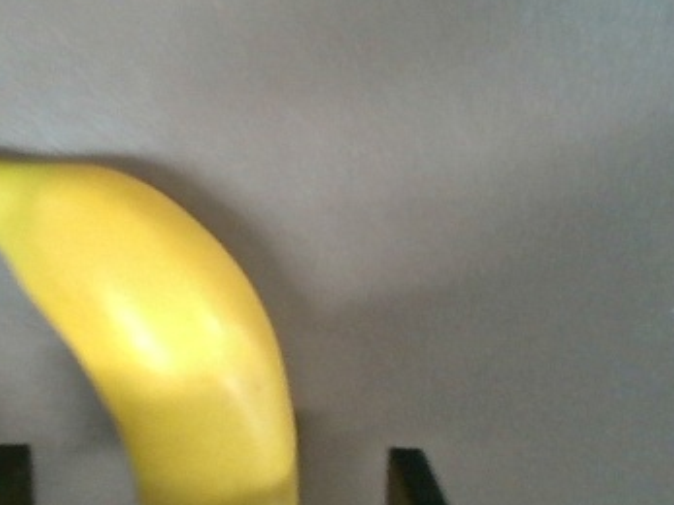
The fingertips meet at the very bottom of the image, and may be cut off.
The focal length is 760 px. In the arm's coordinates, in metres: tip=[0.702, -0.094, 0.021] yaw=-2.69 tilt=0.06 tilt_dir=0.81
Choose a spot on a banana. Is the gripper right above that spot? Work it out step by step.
Banana: pixel (171, 362)
Going straight down, the gripper lands at: (207, 500)
Gap right in the picture ≈ -0.005 m
Gap up in the picture ≈ 0.035 m
Picture right, in the arm's axes = (cos(yaw), sin(yaw)) = (cos(-2.69), sin(-2.69)) = (-0.900, -0.436)
Picture up, in the arm's axes = (-sin(yaw), cos(yaw)) = (0.436, -0.900)
Move = gap right × picture right + gap up × picture up = -0.005 × (-0.900, -0.436) + 0.035 × (0.436, -0.900) = (0.020, -0.029) m
Goal = tip + move = (0.702, -0.094) + (0.020, -0.029) = (0.722, -0.123) m
Distance to move = √(0.020² + (-0.029)²) = 0.035 m
Lined up (within 0.02 m)? 0.035 ≥ 0.02, so no
